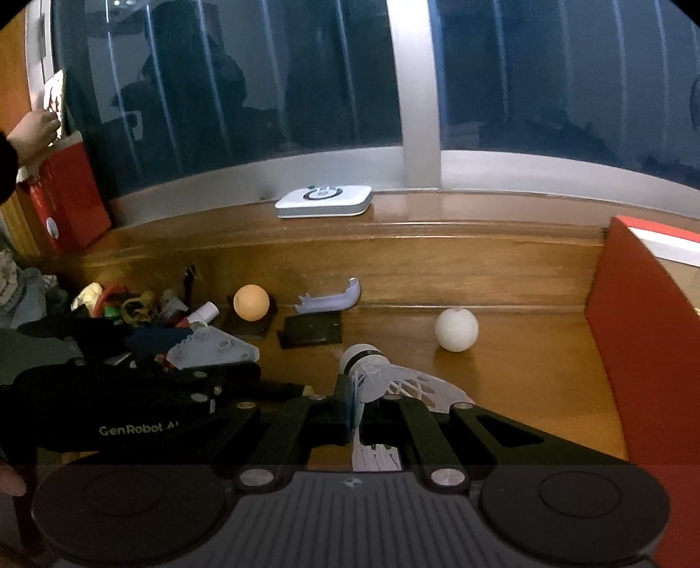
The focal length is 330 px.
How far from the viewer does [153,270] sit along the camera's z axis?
0.37 meters

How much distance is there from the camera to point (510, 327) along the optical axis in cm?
30.4

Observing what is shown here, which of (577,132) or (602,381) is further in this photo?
(577,132)

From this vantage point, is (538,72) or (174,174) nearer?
(538,72)

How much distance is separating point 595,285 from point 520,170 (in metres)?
0.16

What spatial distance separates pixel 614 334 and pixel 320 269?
0.994ft

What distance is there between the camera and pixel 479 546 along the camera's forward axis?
3.6 centimetres

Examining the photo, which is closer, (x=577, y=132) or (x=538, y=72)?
(x=538, y=72)

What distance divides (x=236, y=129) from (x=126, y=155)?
0.797ft

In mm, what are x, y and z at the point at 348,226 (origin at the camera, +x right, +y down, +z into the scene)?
(-5, -77, 311)

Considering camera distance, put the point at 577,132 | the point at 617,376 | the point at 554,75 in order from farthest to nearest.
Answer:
1. the point at 577,132
2. the point at 554,75
3. the point at 617,376

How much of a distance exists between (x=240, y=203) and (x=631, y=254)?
49.6 centimetres

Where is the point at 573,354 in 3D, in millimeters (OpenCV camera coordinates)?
(213, 47, 262)

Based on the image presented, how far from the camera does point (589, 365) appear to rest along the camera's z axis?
247 mm

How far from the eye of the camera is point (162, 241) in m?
0.36

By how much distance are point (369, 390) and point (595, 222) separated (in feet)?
1.03

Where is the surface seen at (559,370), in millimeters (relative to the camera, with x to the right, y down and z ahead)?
(188, 60, 252)

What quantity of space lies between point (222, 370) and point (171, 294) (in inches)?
11.26

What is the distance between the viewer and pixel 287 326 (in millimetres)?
341

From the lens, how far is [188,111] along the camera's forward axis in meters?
0.38

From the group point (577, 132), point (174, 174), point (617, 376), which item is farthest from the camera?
point (174, 174)

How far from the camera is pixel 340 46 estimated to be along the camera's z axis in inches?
11.76

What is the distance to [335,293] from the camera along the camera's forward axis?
0.35 meters
